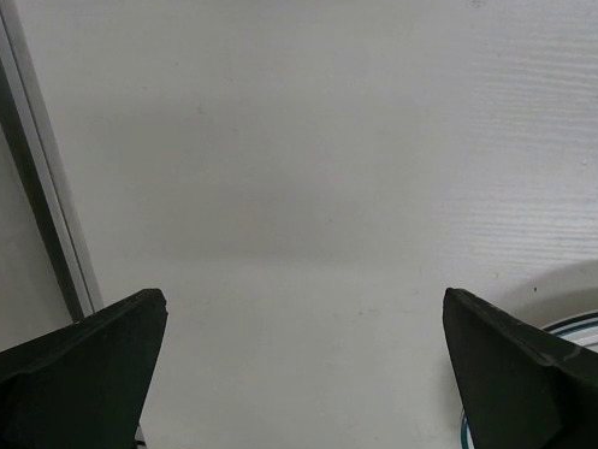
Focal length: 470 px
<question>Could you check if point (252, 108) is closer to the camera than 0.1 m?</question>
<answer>No.</answer>
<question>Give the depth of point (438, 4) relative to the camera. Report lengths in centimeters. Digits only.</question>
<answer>22.4</answer>
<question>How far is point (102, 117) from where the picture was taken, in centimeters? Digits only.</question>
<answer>29.3</answer>
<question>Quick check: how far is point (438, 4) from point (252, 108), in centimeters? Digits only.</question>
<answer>11.0</answer>
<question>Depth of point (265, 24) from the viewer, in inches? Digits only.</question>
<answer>9.7</answer>
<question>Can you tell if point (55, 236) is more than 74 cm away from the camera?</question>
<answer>No.</answer>
